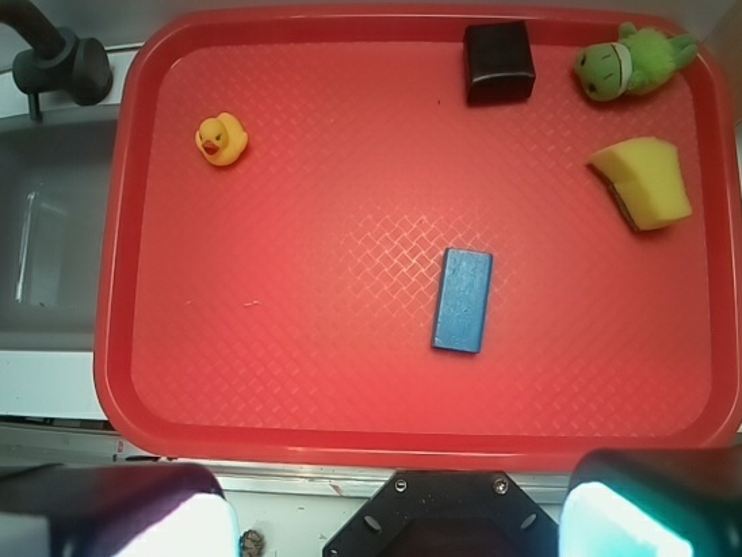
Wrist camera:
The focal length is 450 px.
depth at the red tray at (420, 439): 272 millimetres.
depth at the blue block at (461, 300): 269 millimetres.
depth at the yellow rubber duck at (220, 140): 278 millimetres.
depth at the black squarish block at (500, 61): 274 millimetres.
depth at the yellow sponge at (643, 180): 255 millimetres.
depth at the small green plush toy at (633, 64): 263 millimetres.
